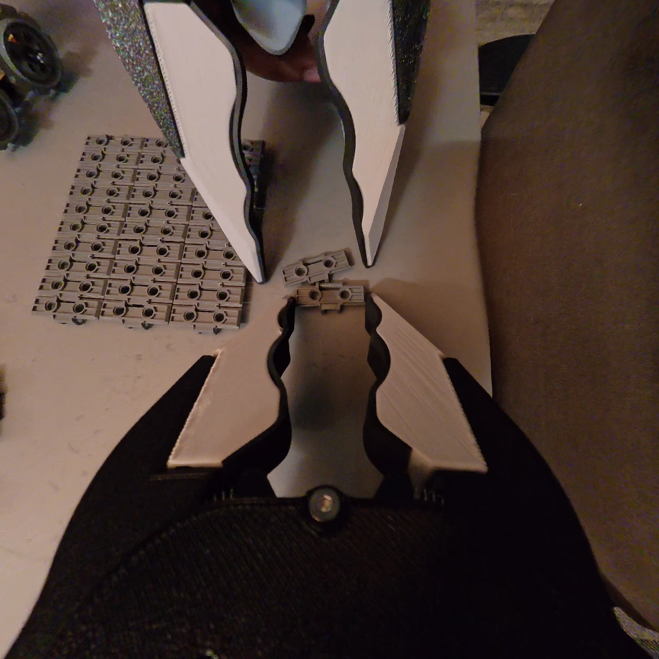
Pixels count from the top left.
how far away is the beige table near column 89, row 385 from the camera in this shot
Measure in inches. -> 5.8 in
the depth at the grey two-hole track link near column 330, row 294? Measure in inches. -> 6.0 in
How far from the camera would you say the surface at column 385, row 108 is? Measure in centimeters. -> 10.6 cm
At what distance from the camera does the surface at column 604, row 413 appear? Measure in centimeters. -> 11.8 cm
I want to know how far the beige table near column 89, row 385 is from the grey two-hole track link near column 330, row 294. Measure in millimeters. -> 138 mm
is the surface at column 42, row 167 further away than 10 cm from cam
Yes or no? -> yes
